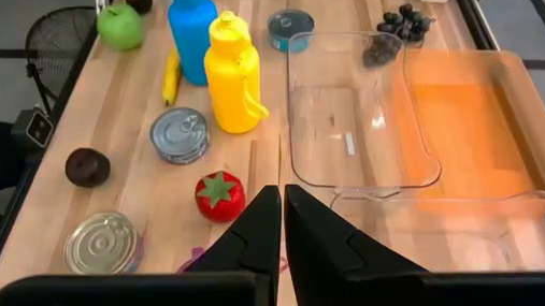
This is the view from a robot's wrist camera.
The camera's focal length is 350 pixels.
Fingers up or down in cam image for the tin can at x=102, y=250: Down
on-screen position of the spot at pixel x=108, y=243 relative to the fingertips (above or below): Below
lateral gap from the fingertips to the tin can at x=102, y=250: 19.3 cm to the left
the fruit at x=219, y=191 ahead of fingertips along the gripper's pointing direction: 28.6 cm
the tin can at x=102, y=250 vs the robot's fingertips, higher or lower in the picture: Lower
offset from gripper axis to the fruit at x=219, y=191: 5.5 cm to the left, 15.0 cm down
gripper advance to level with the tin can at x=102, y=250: 24.6 cm
